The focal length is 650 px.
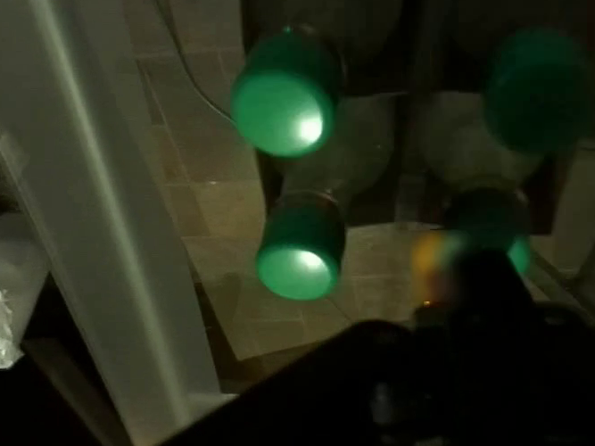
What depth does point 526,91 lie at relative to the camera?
150 mm

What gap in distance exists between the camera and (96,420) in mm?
2125

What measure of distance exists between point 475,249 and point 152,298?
38.8cm

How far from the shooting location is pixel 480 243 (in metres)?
0.172

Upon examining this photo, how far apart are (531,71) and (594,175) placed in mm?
1242

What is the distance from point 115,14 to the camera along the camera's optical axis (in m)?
0.360

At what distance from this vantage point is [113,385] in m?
0.588

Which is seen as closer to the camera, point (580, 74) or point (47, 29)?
point (580, 74)

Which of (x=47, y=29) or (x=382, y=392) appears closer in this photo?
(x=382, y=392)

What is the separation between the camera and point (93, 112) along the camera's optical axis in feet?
1.327

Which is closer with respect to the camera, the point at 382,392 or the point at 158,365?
the point at 382,392

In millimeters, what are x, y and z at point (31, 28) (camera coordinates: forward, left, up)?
(367, 141, 104)

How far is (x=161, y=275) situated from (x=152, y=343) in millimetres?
88

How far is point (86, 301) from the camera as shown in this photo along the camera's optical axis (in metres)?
0.513

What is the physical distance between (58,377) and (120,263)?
165.2 centimetres

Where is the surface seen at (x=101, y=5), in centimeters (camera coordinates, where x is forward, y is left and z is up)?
(35.9, 10.3, 11.5)

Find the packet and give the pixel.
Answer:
(425, 73)

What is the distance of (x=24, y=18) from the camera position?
1.190 ft
